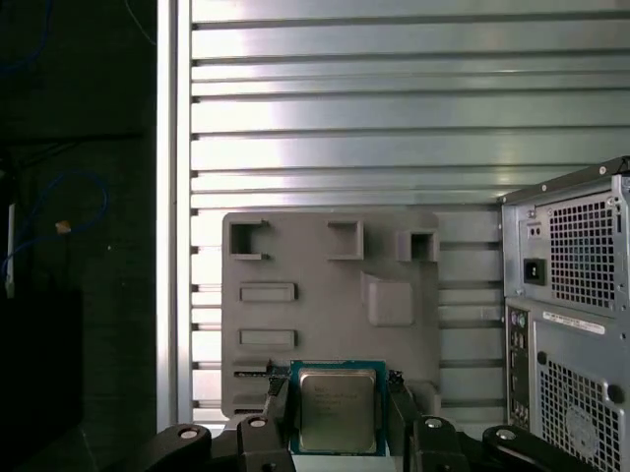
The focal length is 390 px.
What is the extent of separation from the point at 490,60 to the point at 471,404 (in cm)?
35.6

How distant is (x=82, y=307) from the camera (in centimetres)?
126.5

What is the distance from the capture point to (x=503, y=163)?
40.0 cm

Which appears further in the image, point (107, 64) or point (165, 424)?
point (107, 64)

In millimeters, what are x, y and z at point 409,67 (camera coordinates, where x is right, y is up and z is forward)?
(98, 182, 405)

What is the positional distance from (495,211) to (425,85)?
0.150 m

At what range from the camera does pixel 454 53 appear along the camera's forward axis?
1.328 ft

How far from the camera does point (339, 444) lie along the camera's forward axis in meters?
0.144

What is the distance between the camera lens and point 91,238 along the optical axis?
4.186 feet

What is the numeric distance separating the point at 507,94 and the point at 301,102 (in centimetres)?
21.5

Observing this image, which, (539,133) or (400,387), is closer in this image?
(400,387)

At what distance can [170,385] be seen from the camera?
401 millimetres

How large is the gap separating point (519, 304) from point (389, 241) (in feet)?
0.435

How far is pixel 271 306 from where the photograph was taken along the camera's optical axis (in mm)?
393

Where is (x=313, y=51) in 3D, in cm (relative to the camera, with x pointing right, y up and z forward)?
(-0.2, 20.0, 40.9)

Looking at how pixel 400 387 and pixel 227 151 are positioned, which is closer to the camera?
pixel 400 387

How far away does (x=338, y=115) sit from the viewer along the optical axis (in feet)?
1.331
